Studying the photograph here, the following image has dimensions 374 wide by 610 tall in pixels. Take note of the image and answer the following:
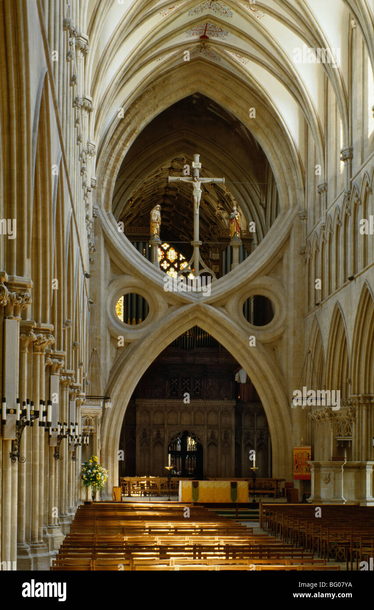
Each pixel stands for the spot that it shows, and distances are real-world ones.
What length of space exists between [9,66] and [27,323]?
350cm

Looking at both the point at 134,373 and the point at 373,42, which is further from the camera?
the point at 134,373

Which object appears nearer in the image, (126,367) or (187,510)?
(187,510)

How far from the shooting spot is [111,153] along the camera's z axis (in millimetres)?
30281

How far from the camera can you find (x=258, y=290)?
3109cm

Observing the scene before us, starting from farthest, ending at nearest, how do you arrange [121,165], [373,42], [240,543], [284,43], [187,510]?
[121,165], [284,43], [373,42], [187,510], [240,543]

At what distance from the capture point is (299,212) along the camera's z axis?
30.5 m

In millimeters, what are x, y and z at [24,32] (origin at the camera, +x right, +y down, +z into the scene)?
(-1899, -3184, 9516)

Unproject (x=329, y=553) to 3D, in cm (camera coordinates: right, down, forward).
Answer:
(224, 390, 1278)

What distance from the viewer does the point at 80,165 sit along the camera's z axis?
20859 millimetres

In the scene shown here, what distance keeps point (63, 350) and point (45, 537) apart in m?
4.68

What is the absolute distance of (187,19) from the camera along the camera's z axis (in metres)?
28.3

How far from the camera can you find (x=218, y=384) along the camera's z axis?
38.7 meters

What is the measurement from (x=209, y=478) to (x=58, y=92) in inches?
836

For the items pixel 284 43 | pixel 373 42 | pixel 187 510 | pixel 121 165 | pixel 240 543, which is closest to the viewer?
pixel 240 543

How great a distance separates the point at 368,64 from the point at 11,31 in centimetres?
1637

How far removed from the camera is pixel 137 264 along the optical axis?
3038 centimetres

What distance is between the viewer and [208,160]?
35969mm

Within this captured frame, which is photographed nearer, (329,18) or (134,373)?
(329,18)

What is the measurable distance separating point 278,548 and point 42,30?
754cm

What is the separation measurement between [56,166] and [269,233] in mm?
18316

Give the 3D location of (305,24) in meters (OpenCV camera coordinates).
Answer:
(3.62, -8.58, 24.89)

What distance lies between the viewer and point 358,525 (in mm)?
12789
